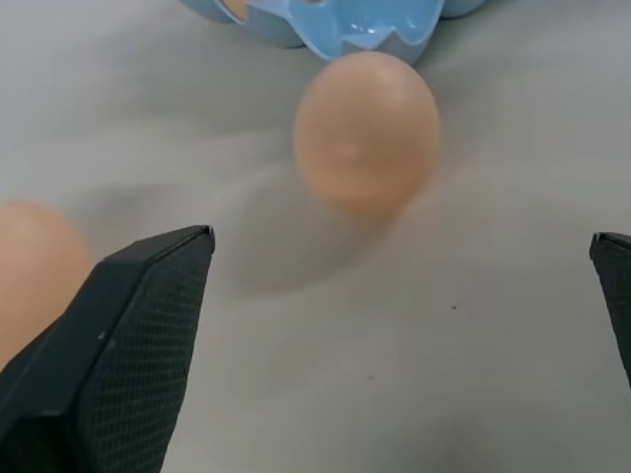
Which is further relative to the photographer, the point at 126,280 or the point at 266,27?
the point at 266,27

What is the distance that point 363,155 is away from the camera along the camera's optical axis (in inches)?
5.60

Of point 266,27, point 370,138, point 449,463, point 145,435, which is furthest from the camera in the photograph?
point 266,27

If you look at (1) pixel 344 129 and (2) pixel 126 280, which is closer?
(2) pixel 126 280

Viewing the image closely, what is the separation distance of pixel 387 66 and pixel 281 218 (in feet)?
0.166

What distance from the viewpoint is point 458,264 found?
0.443ft

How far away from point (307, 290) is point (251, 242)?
24 millimetres

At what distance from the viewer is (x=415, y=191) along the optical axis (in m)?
0.152

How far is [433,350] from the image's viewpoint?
0.399ft

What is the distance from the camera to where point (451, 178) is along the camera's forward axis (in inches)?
6.04

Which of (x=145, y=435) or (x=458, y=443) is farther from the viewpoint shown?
(x=458, y=443)

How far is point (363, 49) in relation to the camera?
0.187 m

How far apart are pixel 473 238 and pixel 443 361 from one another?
35 millimetres

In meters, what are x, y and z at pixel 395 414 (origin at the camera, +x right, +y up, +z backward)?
(0.016, -0.036, -0.114)

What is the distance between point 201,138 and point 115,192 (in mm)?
33

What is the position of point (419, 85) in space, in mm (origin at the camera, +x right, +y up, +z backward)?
(28, 40, -147)

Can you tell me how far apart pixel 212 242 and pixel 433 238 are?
6.2cm

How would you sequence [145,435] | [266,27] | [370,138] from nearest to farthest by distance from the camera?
[145,435] → [370,138] → [266,27]

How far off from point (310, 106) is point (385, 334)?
0.062m

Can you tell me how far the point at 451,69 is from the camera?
188mm

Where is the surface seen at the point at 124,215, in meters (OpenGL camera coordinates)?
(-0.058, 0.007, -0.177)

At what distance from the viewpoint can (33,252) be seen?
13.5 centimetres

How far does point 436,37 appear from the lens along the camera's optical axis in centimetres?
20.2
